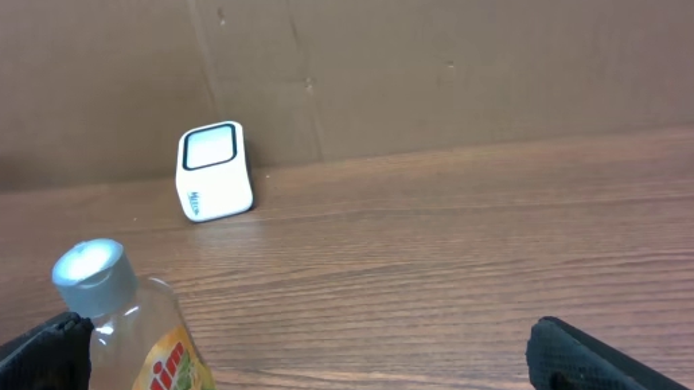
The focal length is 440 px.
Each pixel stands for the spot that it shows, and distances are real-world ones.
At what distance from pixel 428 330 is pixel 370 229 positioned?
15.3 centimetres

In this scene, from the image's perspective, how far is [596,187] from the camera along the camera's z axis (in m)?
0.469

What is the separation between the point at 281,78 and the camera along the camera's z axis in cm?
60.5

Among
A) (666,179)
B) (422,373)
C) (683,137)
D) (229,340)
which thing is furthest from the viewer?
(683,137)

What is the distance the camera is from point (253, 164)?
2.251ft

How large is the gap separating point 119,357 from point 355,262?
9.99 inches

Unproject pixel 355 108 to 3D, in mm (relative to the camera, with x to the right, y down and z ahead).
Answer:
(11, -122, 611)

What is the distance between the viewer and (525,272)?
37.4 cm

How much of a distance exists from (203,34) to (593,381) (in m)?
0.623

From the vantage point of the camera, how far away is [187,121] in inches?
26.22

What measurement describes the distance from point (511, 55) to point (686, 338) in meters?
0.363

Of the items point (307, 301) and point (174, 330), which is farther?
point (307, 301)

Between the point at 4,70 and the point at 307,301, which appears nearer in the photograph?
the point at 307,301

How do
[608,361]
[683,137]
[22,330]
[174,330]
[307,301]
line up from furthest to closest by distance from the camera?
[683,137] → [22,330] → [307,301] → [174,330] → [608,361]

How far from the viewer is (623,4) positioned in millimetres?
501

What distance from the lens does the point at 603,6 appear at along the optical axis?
1.653 ft

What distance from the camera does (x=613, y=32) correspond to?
517 mm

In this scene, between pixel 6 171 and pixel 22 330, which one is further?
pixel 6 171

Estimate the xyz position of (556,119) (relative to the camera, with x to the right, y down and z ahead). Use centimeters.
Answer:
(27.0, -9.9, 57.7)

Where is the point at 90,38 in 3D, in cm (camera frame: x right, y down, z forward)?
(-38.6, -23.6, 62.1)

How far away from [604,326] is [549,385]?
0.877ft

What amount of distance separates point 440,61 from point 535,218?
0.239 metres

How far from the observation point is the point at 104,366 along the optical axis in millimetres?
195
